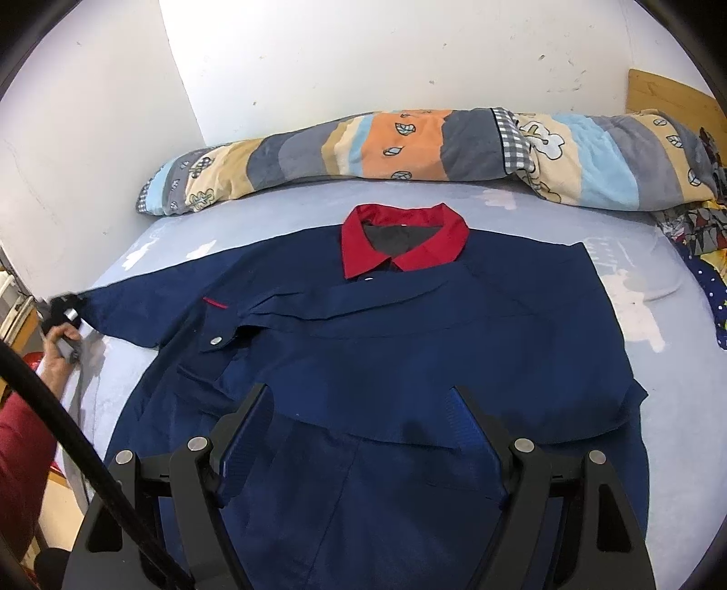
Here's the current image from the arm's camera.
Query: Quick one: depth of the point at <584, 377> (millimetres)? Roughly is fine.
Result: 192 millimetres
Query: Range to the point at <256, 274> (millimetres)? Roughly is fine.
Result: 395 millimetres
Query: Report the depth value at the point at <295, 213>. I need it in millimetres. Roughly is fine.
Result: 548 millimetres
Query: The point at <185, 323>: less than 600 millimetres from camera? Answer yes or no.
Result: Yes
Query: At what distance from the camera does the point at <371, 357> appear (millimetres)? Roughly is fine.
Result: 267 millimetres
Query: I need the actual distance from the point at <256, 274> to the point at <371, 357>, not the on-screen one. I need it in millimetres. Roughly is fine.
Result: 230 millimetres
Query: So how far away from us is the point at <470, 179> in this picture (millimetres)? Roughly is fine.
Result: 483 millimetres
